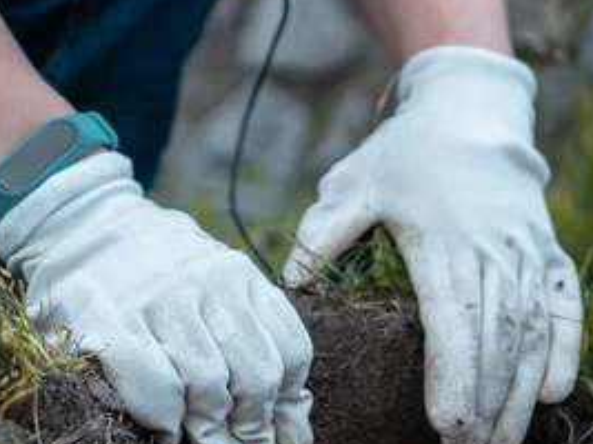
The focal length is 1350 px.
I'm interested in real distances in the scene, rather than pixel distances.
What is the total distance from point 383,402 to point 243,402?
17cm

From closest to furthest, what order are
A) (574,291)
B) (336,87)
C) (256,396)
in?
(256,396), (574,291), (336,87)

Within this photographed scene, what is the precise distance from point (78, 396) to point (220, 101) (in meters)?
1.94

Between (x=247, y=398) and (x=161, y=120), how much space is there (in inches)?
26.1

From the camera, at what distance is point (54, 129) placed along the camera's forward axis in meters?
1.15

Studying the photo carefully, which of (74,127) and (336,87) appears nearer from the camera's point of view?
(74,127)

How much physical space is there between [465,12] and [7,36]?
21.3 inches

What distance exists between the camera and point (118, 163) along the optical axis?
46.5 inches

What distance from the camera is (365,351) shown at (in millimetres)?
1212

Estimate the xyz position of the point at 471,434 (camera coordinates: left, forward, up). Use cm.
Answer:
(-16, 121, -19)

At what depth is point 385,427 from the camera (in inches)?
47.9

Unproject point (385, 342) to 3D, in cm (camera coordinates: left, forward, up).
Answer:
(-8, 123, -11)

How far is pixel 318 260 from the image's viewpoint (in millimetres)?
1317

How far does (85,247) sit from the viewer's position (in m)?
1.13

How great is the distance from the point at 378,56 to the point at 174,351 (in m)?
1.83

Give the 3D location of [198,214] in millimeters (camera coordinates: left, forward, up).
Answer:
(152, 2120, 13)

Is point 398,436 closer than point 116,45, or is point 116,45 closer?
point 398,436

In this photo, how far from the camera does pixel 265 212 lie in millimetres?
2587

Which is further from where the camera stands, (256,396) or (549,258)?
(549,258)

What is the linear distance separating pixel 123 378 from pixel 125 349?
2 cm

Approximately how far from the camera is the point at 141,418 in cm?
105

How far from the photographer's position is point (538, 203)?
1.35 meters

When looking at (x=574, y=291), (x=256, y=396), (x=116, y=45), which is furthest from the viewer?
(x=116, y=45)
